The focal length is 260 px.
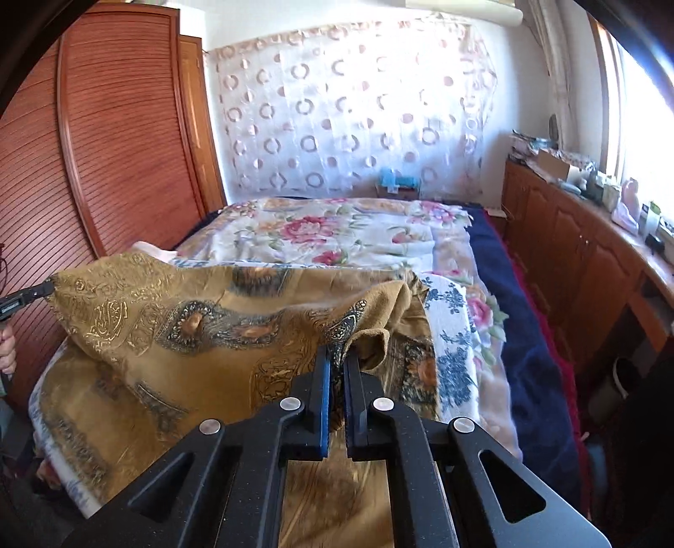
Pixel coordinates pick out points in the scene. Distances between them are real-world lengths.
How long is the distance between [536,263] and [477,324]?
1.046 m

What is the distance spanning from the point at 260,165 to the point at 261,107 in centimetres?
49.3

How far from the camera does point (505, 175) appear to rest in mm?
1543

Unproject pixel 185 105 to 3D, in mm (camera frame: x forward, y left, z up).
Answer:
(915, 754, 916)

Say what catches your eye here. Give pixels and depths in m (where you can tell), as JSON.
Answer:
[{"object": "bed", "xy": [497, 304], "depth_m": 0.659}, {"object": "wooden cabinets", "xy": [569, 253]}]

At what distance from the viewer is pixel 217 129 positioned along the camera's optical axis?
5.731 feet

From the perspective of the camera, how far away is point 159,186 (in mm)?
923

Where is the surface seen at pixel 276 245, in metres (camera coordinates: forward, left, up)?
(1.015, 0.233, 0.167)

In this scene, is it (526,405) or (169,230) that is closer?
(526,405)

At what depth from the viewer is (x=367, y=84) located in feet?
4.587

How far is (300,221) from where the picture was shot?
1.201 meters

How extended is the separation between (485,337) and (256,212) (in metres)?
1.195

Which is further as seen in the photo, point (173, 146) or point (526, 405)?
point (173, 146)

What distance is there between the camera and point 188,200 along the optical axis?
1.133 m

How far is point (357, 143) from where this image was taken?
66.98 inches

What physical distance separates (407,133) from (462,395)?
6.109 ft

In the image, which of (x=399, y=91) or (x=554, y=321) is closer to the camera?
(x=554, y=321)

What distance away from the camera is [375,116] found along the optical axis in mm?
1547
